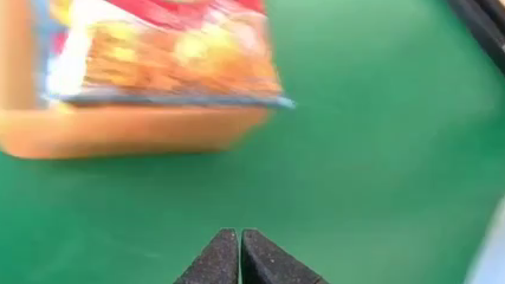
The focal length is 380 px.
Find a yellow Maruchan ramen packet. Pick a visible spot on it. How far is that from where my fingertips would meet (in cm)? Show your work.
Where the fingertips would meet: pixel (239, 246), depth ≈ 11.0 cm
Yellow Maruchan ramen packet: pixel (155, 28), depth ≈ 21.9 cm
Forward = object depth - fingertip depth = 21.9 - 11.0 = 10.9 cm
Right of the fingertips ≈ -3.8 cm
Down from the fingertips ≈ -10.5 cm
Distance = sqrt(forward^2 + right^2 + down^2) = sqrt(10.9^2 + (-3.8)^2 + (-10.5)^2) = 15.6 cm
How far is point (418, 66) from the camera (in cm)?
40.4
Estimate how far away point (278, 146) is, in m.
0.308
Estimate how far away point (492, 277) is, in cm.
28.2
